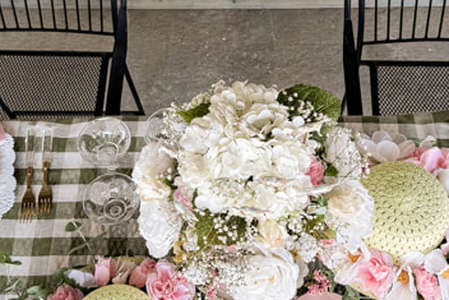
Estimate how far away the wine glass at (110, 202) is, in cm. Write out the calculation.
Edges: (82, 200), (138, 200)
Physical size ~ 12.2 cm
Size in the image = 138 - 82 = 56 px
Focal length ~ 730 px
Depth = focal length * physical size / size in the image = 730 * 12.2 / 56 = 159.0 cm
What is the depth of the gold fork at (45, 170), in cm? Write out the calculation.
Edges: (45, 126), (44, 214)
Physical size ~ 19.3 cm
Size in the image = sqrt((45 - 44)**2 + (214 - 126)**2) = 88 px
Depth = focal length * physical size / size in the image = 730 * 19.3 / 88 = 160.1 cm
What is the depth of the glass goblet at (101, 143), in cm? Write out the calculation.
Edges: (78, 143), (131, 143)
Physical size ~ 11.8 cm
Size in the image = 131 - 78 = 53 px
Depth = focal length * physical size / size in the image = 730 * 11.8 / 53 = 162.5 cm
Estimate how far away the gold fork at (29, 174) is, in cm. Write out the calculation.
Edges: (28, 129), (28, 220)
Physical size ~ 19.8 cm
Size in the image = 220 - 129 = 91 px
Depth = focal length * physical size / size in the image = 730 * 19.8 / 91 = 158.8 cm
